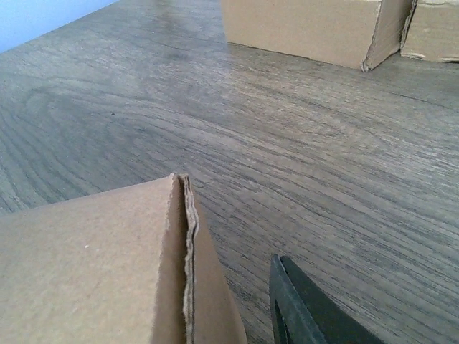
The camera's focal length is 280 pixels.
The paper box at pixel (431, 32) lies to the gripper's right.
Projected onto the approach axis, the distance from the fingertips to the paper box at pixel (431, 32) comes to 20.4 centimeters.
